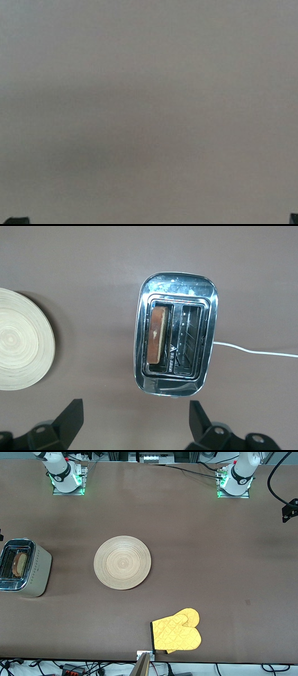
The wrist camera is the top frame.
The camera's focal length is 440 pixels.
Question: Give the depth of the spot at <204, 141> relative to the camera.
Answer: 61.0 centimeters

Question: i need the depth for the spot at <36, 118>
Answer: 64.1 centimeters

Question: If you stretched a string from the spot at <87, 204> straight to the spot at <204, 141>, how long would it be?
Answer: 19.7 centimeters

